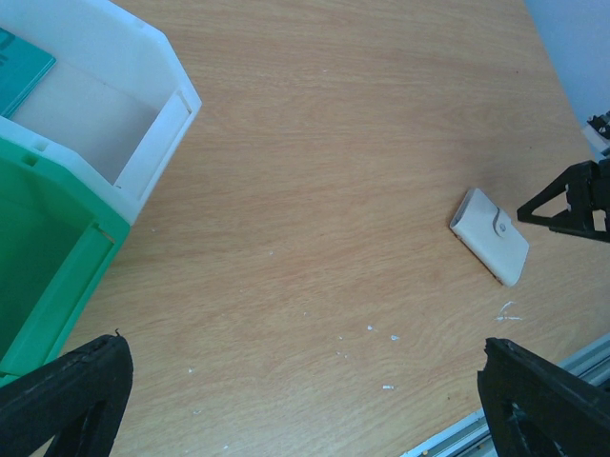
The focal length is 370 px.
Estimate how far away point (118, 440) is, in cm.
24.3
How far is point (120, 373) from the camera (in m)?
0.090
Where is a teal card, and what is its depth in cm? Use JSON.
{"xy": [19, 71], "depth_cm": 27.7}
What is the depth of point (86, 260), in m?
0.231
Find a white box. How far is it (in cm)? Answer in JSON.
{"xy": [163, 114], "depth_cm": 27.8}
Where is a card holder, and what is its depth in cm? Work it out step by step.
Pixel: (491, 235)
Opposite edges: (461, 203), (522, 267)
Size in pixels = sqrt((522 - 461)^2 + (267 - 203)^2) = 88 px
Actual size ≈ 10.9 cm
Distance = focal length * actual size / size in pixels = 370 * 10.9 / 88 = 45.8 cm
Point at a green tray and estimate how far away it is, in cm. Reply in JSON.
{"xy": [48, 248], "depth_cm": 25.6}
